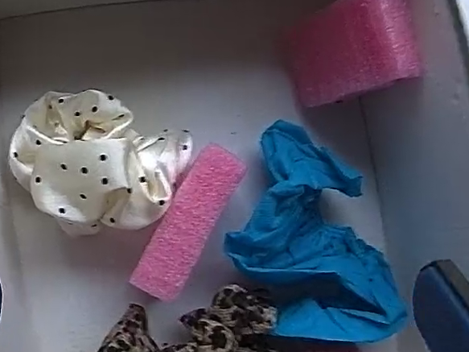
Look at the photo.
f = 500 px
Question: A vertical line sweeps across the photo from left to right. Which does it reach last, the pink foam block at (191, 219) or the dotted scrunchie?
Answer: the pink foam block

Question: If a tool must reach the dotted scrunchie from the side not facing the pink foam block at (191, 219), is that right or left, from the camera's view?
Answer: left

Question: If the blue cloth at (310, 252) must leave the photo by the nearest side, which way does it travel, left or right?
Answer: right

Question: Which way should I slide the crop box to centre the blue cloth at (310, 252), right or left?
Answer: right

